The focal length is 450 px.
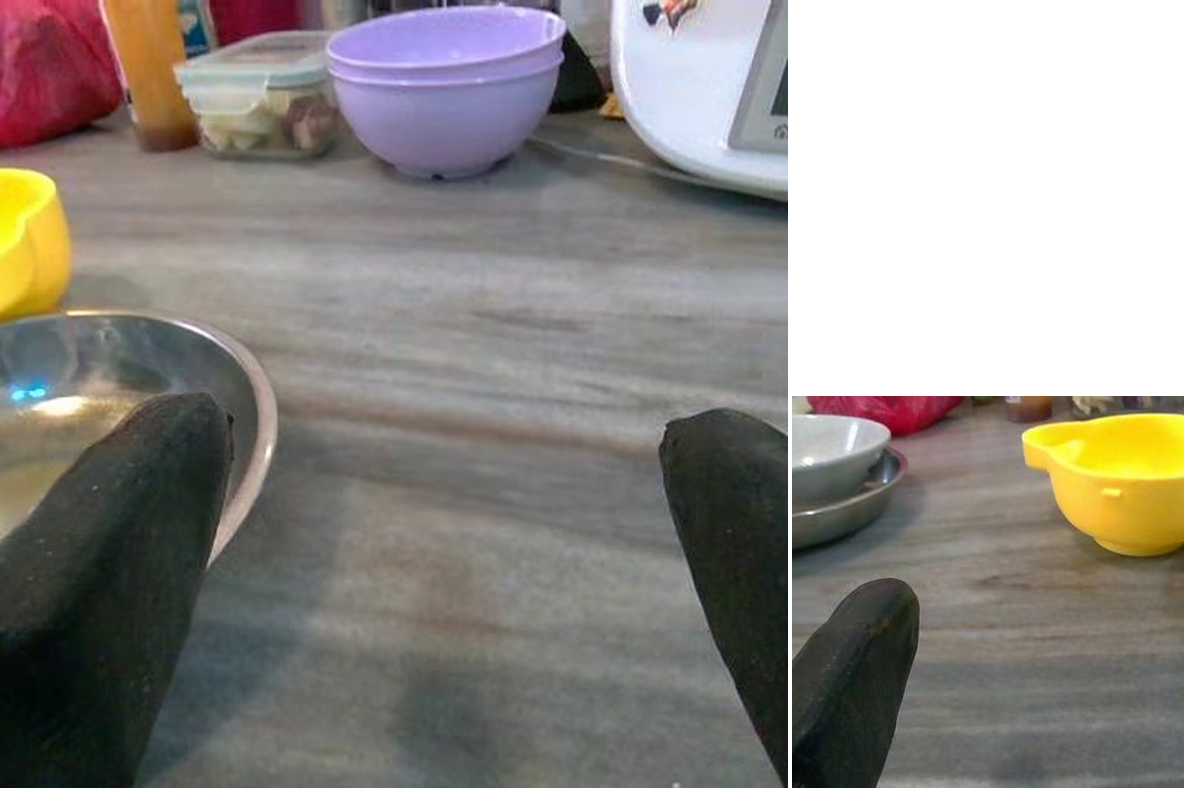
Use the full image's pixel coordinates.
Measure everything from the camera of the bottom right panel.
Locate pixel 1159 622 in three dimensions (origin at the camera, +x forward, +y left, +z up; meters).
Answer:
(0.193, -0.077, -0.014)

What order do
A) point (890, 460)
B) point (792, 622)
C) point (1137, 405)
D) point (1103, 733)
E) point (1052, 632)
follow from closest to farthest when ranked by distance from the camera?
point (1103, 733) < point (1052, 632) < point (792, 622) < point (890, 460) < point (1137, 405)

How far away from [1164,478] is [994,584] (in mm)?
101

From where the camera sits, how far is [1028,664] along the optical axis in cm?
18.7

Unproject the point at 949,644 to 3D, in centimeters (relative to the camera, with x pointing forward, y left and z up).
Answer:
(20.5, 1.7, -2.4)

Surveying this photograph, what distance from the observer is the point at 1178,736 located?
0.148 meters

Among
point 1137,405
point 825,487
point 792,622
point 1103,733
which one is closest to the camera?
point 1103,733

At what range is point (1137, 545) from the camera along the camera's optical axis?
0.723 feet

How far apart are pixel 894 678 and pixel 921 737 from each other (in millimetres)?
87

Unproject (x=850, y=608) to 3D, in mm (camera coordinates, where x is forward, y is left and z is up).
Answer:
(85, 25, -3)

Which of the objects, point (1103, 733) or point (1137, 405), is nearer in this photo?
point (1103, 733)

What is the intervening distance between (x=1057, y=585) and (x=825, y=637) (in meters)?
0.165

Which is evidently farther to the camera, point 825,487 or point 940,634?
point 825,487

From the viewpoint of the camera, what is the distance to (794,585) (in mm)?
266

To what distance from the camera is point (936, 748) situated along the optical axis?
0.530ft

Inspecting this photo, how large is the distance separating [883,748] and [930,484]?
12.18 inches

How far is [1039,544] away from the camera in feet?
0.868

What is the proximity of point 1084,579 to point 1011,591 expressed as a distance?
3.9cm

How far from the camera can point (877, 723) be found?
0.260 feet

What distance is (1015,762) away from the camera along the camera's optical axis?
6.00 inches

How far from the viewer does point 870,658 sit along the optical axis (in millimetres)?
74

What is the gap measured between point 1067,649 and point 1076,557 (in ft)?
0.239

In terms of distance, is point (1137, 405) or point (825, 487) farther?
point (1137, 405)
